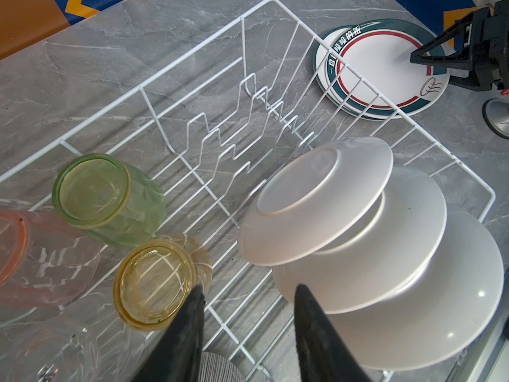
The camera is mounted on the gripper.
<question>If the gripper stays where it is, which is farther from its fingertips, the pink tumbler seen at 12,257 or the plate seen at 363,267?</question>
<answer>The pink tumbler.</answer>
<question>farther from the fingertips — the green tumbler seen at 106,197 or the dish rack seen at 231,110?</question>
<answer>The dish rack.</answer>
